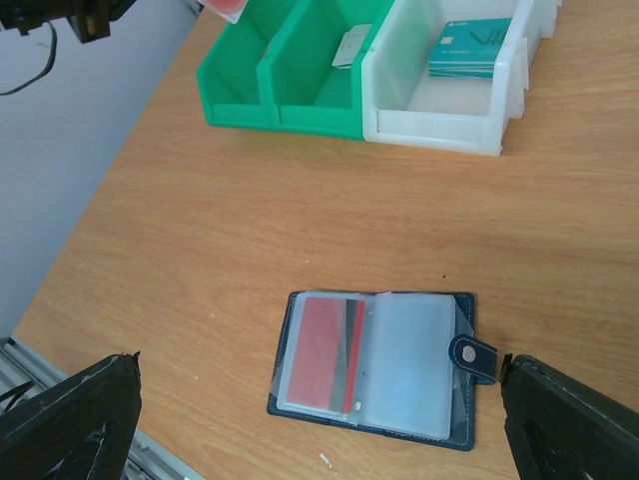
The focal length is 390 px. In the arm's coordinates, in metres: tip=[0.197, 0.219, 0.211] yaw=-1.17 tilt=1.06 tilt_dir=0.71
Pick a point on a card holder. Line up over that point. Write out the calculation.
Card holder: at (389, 364)
Where the gripper would land: (466, 432)
Gap right in the picture ~ -0.044 m
Gap up in the picture ~ 0.046 m
Picture right, in the arm's axes = (cos(yaw), sin(yaw)) = (cos(-1.17), sin(-1.17)) = (0.390, -0.921)
Picture up, in the arm's axes = (-sin(yaw), cos(yaw)) = (0.921, 0.390)
Move = gap right * picture right + gap up * picture up = -0.044 * (0.390, -0.921) + 0.046 * (0.921, 0.390) = (0.025, 0.058) m
Goal = tip + move = (0.197, 0.219) + (0.025, 0.058) = (0.222, 0.277) m
Length of the move = sqrt(0.025**2 + 0.058**2) = 0.063 m
Lined up already (within 0.02 m)? 0.063 >= 0.02, so no
